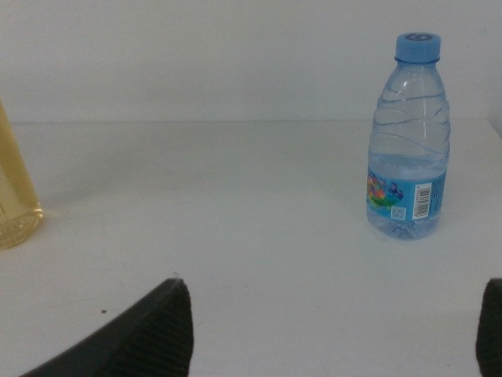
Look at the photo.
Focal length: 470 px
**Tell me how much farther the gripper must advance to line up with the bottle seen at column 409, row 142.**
Around 24.9 cm forward.

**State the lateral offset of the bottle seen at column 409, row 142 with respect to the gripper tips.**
6.8 cm right, more or less.

